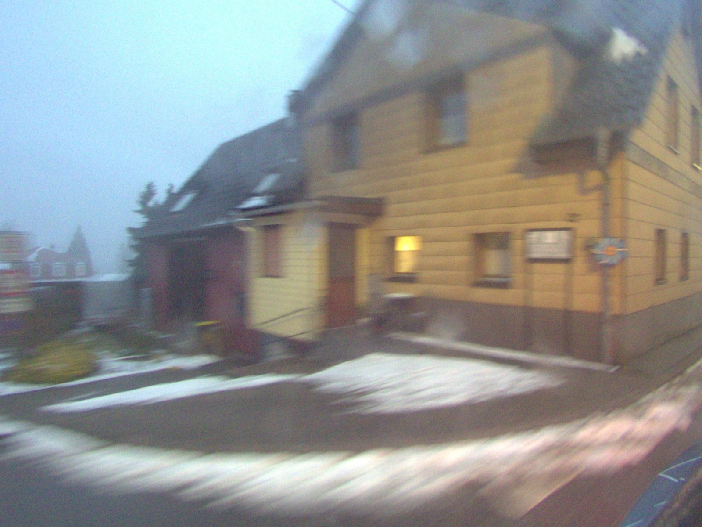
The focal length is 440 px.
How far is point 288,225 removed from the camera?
363 inches

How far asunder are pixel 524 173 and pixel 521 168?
10 cm

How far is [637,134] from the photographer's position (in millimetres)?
6469

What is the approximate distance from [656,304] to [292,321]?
20.9ft

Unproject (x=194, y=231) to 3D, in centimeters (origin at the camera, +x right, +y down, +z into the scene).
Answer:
(-531, -105, 1440)

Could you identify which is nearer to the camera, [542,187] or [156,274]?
[542,187]

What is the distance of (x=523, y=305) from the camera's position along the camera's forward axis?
23.7ft

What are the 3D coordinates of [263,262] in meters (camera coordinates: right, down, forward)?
(-2.04, -0.01, 9.99)

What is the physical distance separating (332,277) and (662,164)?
5.98 meters

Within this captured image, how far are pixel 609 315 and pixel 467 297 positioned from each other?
7.21ft

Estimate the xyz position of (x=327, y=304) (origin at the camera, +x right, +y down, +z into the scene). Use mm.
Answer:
(-467, 789, 8713)

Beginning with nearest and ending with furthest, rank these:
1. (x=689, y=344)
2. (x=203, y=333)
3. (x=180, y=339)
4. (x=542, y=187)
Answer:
1. (x=542, y=187)
2. (x=689, y=344)
3. (x=203, y=333)
4. (x=180, y=339)

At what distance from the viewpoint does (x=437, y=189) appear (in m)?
8.35

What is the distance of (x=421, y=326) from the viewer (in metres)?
8.63

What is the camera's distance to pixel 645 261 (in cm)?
689

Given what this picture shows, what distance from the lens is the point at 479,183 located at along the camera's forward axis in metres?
7.74

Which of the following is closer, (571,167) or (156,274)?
(571,167)

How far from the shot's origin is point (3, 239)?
9.01 metres

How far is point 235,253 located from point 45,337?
5.59 m

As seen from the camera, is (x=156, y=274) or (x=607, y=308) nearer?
(x=607, y=308)

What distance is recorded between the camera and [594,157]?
21.3ft

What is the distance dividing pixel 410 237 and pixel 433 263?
2.27m

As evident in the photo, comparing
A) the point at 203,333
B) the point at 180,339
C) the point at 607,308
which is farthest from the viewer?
the point at 180,339
